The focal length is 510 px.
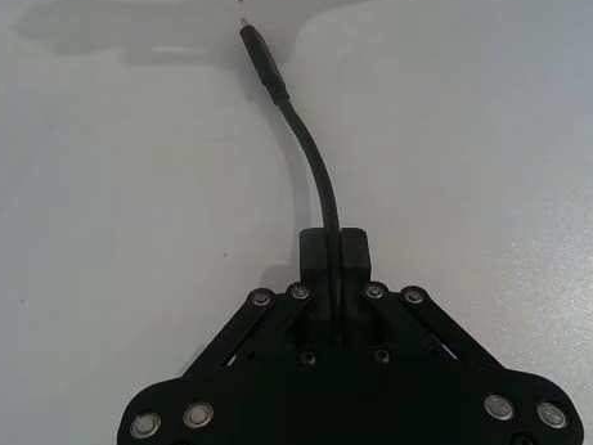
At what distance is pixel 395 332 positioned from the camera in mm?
135

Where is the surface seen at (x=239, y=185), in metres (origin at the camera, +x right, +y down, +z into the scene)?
(-0.021, -0.014, 0.191)

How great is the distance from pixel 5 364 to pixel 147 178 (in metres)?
0.079

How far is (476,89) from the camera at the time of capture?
20.1cm

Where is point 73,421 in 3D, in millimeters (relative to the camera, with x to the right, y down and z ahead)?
(-69, 62, 161)

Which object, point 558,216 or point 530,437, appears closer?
point 530,437

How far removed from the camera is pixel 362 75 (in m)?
0.209

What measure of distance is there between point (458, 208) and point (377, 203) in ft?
0.095

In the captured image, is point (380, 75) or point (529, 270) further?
point (380, 75)

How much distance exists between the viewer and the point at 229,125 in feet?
0.667

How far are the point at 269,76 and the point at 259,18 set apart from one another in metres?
0.039

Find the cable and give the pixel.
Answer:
(313,162)

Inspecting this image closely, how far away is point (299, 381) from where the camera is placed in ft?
0.349

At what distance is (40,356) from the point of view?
0.170 meters

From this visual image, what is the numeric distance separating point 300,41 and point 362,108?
1.76 inches

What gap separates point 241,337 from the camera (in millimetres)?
135

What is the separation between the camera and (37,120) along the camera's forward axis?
212 mm

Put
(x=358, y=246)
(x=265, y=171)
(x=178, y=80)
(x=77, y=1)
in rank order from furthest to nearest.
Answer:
1. (x=77, y=1)
2. (x=178, y=80)
3. (x=265, y=171)
4. (x=358, y=246)
